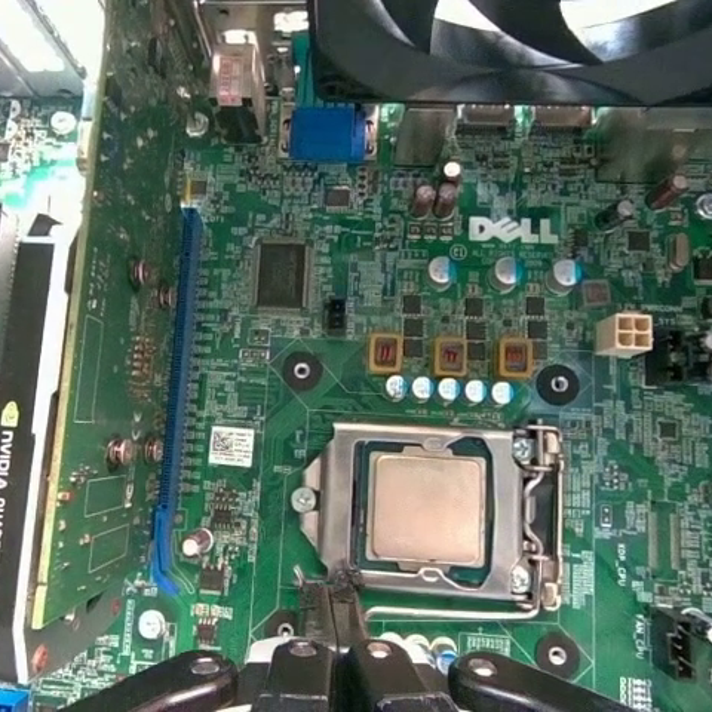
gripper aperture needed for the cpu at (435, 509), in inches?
About 1.3in across.
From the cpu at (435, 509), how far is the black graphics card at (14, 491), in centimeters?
I get 10.8cm.
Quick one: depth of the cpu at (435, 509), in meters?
Looks like 0.163m.
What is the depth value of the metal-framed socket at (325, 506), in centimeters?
Depth: 16.7cm.
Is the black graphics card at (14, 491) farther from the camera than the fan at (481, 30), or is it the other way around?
That would be the fan.
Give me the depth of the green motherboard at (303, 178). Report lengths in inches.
Around 7.3in.
